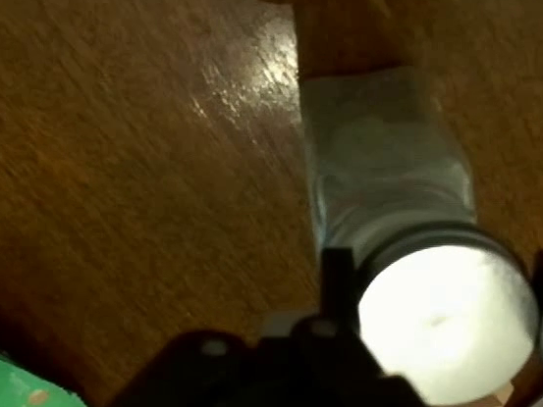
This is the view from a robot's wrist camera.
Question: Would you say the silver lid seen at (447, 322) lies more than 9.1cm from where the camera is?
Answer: Yes.

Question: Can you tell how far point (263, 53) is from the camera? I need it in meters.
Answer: 0.249

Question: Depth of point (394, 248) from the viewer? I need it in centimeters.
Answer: 15.3

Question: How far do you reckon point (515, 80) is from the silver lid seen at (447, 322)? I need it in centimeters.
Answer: 13.4

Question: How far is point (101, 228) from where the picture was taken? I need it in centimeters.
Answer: 28.2

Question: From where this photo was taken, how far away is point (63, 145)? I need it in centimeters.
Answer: 26.5

